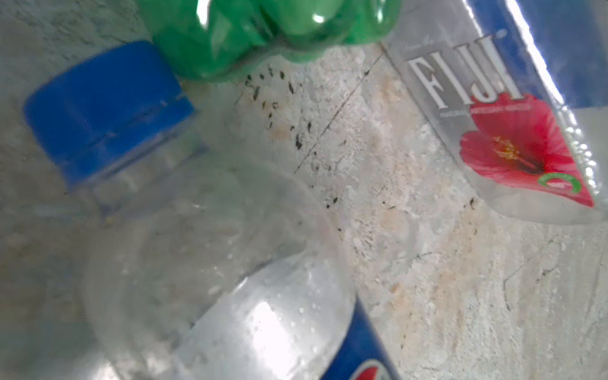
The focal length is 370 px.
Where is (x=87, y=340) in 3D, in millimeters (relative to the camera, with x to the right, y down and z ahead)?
(-62, 40, 107)

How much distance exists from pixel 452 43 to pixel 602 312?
0.25 metres

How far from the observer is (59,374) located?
0.341 ft

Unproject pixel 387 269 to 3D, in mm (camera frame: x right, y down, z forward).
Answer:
(35, 32, 161)

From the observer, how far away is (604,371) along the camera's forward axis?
0.917 ft

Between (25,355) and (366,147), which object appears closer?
(25,355)

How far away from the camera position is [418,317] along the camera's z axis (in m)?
0.17

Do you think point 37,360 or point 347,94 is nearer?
point 37,360

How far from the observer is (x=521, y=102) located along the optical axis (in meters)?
0.12

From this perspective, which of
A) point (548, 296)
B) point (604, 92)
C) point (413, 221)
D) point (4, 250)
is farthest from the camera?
point (548, 296)

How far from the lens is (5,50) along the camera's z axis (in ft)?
0.29

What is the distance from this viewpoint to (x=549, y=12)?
107mm

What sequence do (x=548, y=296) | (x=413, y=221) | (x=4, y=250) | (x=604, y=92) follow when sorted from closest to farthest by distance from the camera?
1. (x=4, y=250)
2. (x=604, y=92)
3. (x=413, y=221)
4. (x=548, y=296)

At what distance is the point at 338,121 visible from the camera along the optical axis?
0.14m

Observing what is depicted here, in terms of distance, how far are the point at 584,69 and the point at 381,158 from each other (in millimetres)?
69

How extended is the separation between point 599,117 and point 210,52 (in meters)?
0.12

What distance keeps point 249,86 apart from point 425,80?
0.206ft

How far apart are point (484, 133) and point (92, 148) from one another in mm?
126

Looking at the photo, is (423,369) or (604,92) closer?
(604,92)

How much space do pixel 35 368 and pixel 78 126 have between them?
0.236ft

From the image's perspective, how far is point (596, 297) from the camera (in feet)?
0.85

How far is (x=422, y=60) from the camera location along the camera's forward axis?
127 mm

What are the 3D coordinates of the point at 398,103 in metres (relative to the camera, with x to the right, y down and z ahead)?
(0.038, -0.033, 0.153)
